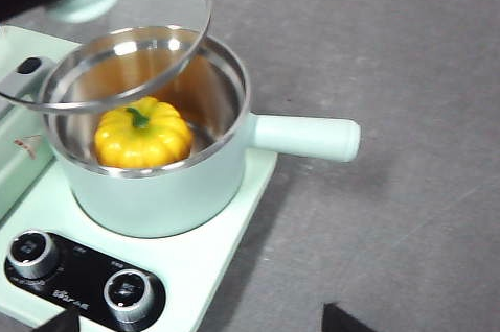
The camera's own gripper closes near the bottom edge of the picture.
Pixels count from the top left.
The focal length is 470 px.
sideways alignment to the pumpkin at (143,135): left: 0.044 metres
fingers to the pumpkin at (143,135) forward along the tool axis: 0.265 metres
